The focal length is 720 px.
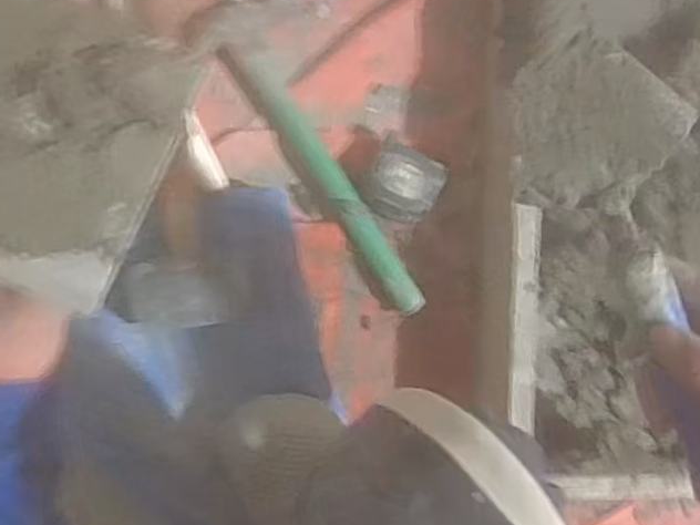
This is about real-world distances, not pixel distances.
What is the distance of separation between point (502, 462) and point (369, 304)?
1.375 ft

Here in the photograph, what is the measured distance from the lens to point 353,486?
261 mm

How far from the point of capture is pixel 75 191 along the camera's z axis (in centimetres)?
35.7

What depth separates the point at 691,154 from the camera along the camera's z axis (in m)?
0.699

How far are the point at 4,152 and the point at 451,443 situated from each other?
0.832ft

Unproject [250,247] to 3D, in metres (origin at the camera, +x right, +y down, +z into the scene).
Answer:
(-0.090, -0.012, 0.645)

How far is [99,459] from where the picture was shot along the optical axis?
607mm

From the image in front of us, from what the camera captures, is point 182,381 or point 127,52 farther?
point 182,381

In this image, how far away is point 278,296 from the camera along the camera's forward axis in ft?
2.133

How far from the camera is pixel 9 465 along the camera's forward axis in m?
0.335

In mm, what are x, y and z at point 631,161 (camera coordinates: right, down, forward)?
(151, -53, 392)

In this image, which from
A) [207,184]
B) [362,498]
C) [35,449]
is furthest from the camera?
[207,184]

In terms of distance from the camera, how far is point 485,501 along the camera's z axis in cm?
25.0

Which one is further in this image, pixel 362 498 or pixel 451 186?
pixel 451 186

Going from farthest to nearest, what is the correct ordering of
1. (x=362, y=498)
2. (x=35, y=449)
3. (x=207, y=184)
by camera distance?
(x=207, y=184) > (x=35, y=449) > (x=362, y=498)

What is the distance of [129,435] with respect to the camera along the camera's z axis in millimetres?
618

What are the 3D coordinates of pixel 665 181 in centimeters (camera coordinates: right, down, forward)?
(29.2, -7.4, 67.5)

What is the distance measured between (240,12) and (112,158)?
0.334 m

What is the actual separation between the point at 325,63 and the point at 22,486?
18.58 inches

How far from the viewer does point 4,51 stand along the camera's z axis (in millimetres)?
349

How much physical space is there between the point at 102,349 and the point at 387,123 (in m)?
0.335

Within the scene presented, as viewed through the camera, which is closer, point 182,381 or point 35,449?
point 35,449

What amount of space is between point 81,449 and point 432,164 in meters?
0.395
